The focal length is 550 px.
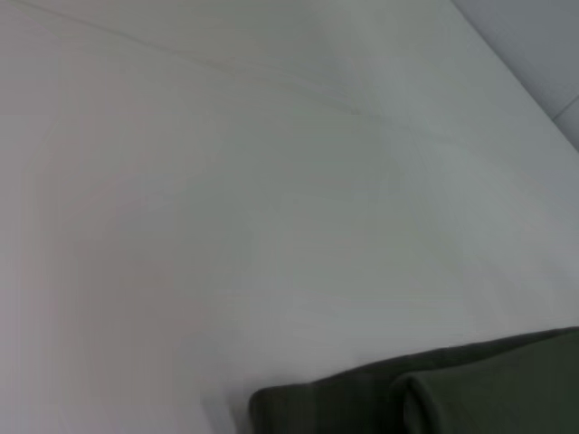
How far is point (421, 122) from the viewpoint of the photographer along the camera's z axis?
0.604 m

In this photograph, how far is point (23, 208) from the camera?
0.238m

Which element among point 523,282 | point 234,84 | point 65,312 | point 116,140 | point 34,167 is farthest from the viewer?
point 523,282

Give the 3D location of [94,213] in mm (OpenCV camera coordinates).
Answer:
(-88, -3, 258)

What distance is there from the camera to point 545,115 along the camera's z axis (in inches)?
39.66

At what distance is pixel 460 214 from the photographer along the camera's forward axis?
1.631 feet

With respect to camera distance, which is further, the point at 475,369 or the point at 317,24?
the point at 317,24

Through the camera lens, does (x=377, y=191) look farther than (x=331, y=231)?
Yes

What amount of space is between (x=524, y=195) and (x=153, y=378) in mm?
536

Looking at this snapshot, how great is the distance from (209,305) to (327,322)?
0.073 metres

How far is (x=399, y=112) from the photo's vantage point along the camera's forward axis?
0.584 meters

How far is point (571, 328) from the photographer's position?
460 millimetres

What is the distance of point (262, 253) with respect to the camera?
1.007ft

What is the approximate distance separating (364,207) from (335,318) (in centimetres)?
12.4

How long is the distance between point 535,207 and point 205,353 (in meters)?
0.506

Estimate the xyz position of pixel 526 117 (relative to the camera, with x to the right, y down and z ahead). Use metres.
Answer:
(0.395, -0.167, 0.903)

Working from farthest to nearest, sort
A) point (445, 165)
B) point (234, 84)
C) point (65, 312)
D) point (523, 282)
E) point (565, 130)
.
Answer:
point (565, 130)
point (445, 165)
point (523, 282)
point (234, 84)
point (65, 312)

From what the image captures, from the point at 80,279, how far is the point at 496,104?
2.510ft

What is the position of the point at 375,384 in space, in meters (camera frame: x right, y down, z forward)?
(0.046, 0.082, 0.276)

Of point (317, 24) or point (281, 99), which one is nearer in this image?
point (281, 99)

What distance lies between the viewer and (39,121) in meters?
0.278

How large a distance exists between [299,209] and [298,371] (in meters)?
0.122

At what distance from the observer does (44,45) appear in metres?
0.320
